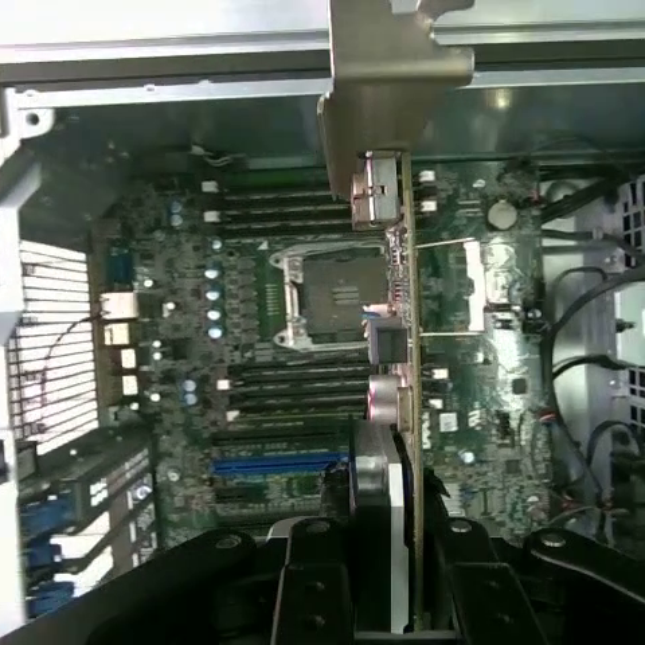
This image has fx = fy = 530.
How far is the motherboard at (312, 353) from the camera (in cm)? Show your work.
Real size ≈ 29.3 cm
Endpoints: (112, 358), (535, 348)
Apparent size = √((535 - 112)² + (358 - 348)²) = 423 px
Depth = focal length × real size / apparent size = 530 × 29.3 / 423 = 36.7 cm
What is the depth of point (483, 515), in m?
0.38
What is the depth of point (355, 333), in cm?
37.3
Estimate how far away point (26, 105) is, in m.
0.22
